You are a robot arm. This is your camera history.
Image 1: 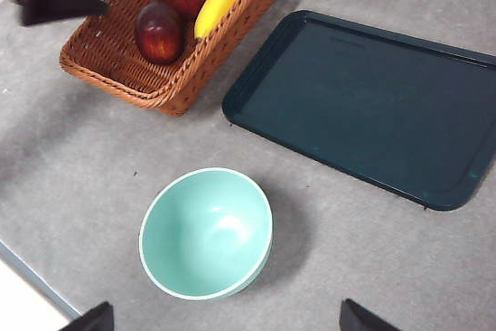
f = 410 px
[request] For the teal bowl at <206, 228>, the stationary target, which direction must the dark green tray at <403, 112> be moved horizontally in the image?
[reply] left
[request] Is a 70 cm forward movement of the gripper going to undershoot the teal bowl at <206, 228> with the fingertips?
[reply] No
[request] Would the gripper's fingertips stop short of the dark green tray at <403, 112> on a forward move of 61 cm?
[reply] No
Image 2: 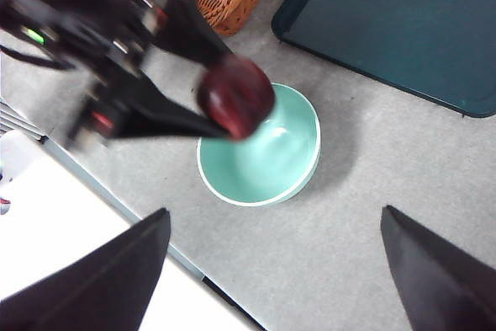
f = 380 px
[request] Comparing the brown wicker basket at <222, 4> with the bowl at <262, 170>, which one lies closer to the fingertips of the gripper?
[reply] bowl
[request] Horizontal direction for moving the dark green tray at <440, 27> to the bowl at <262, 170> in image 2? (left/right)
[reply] left
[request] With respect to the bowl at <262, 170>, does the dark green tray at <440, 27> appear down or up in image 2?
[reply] up
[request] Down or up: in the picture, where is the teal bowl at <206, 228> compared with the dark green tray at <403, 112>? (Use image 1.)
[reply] down
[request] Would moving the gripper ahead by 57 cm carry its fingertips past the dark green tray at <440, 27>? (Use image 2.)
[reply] Yes
